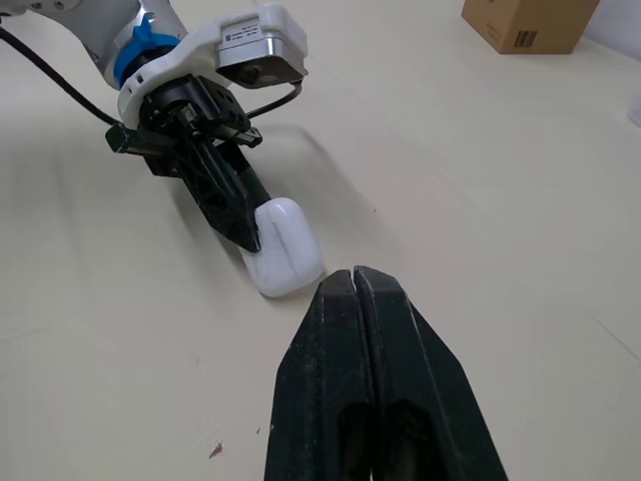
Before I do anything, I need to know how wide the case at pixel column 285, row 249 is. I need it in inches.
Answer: About 1.7 inches
